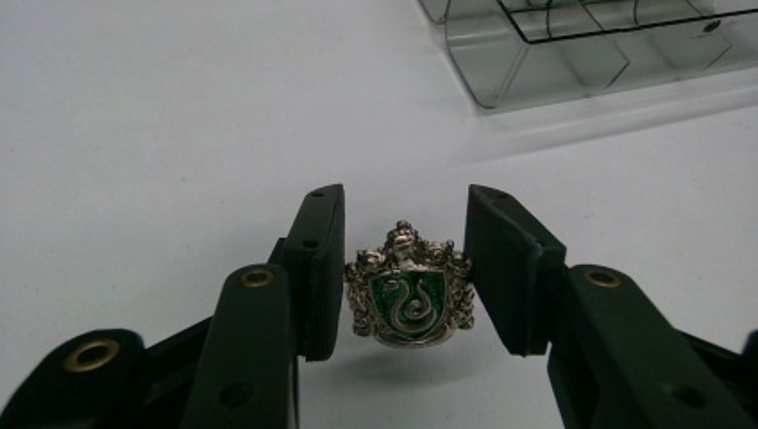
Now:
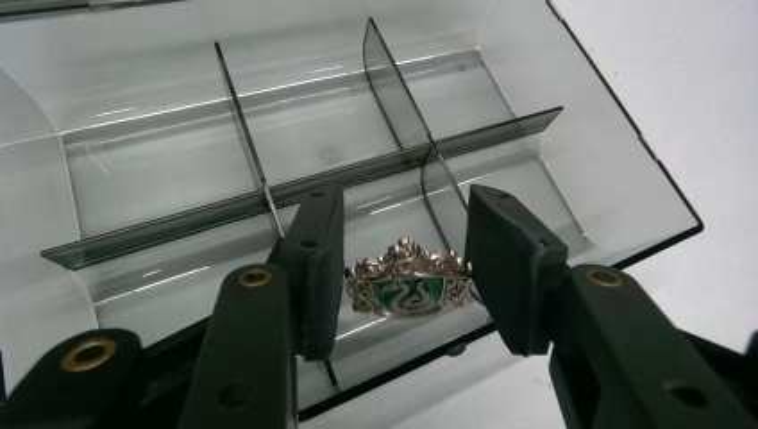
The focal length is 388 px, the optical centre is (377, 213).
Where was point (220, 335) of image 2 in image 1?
on the gripper
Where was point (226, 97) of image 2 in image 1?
out of view
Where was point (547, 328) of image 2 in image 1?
on the gripper
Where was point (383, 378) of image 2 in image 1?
[675, 24]
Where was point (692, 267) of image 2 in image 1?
out of view
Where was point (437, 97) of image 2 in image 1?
out of view
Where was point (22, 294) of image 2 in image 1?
[406, 42]
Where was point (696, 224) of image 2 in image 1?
out of view
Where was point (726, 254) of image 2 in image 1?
out of view
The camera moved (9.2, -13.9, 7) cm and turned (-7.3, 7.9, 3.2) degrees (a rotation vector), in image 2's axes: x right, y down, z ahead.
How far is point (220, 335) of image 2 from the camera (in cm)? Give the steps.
In image 1: it moves with the camera, so can't triangulate
Depth: about 5.8 cm
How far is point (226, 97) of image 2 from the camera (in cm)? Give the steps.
In image 1: out of view, so can't triangulate
Depth: about 15.3 cm
